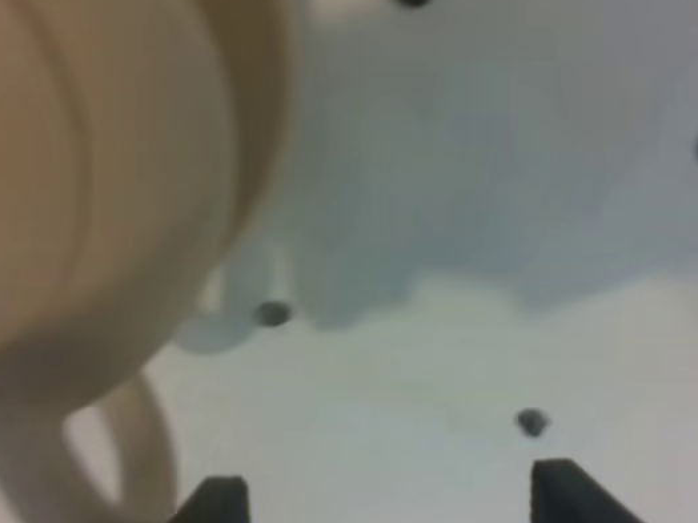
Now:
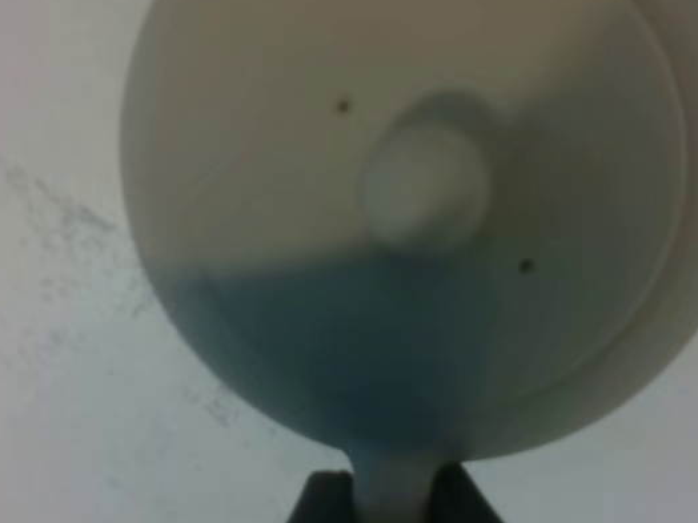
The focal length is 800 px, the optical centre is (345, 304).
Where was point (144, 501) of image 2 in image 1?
out of view
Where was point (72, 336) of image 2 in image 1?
out of view
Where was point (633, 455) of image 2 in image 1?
[252, 452]
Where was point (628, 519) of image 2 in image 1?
[262, 516]
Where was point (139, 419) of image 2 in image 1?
out of view
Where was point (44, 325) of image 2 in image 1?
out of view
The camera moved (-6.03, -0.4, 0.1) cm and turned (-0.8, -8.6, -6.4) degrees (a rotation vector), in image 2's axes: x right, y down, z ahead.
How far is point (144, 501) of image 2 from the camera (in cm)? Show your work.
Same point in image 1: out of view, so can't triangulate
Estimated depth: about 19.1 cm
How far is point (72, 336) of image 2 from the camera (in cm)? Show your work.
Same point in image 1: out of view, so can't triangulate
Estimated depth: about 17.5 cm
